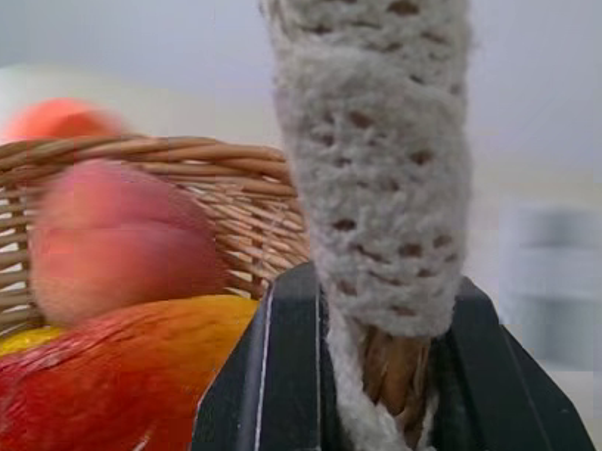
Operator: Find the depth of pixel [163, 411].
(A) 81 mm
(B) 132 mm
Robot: (B)
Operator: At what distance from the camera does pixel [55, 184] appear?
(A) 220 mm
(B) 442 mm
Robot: (A)
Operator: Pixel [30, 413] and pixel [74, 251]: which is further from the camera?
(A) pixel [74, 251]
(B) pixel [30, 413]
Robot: (A)
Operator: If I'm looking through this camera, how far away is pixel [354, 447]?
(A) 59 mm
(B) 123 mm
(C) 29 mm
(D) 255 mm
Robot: (A)
